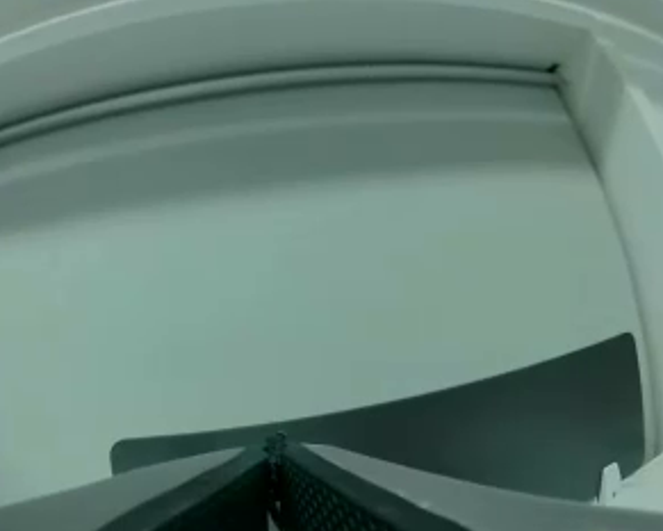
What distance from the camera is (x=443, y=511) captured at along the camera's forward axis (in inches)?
2.61

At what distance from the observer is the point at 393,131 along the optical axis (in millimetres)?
828

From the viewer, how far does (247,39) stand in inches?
27.87

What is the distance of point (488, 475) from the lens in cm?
39.9

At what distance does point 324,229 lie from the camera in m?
0.732

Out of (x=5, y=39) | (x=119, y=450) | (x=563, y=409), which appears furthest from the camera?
(x=5, y=39)

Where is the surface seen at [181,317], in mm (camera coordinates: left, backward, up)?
(296, -635, -105)

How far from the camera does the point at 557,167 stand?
894 mm

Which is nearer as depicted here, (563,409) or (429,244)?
(563,409)

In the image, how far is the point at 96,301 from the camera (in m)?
0.612

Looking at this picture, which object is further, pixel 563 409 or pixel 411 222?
pixel 411 222

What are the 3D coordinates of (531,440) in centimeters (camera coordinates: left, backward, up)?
(-28.1, -42.0, -23.6)

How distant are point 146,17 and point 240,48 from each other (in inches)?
8.95

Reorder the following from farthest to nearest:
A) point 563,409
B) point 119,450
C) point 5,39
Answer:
1. point 5,39
2. point 563,409
3. point 119,450

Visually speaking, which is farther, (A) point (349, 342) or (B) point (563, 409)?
(A) point (349, 342)

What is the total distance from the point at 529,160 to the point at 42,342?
1274mm

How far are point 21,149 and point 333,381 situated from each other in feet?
3.195

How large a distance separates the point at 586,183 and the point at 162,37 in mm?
1172

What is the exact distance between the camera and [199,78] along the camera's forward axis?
771mm

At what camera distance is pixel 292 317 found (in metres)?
0.672

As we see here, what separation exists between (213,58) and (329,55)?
29.4cm

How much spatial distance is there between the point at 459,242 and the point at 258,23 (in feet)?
2.192

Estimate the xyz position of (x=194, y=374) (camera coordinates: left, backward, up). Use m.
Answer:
(0.260, -0.612, -0.213)
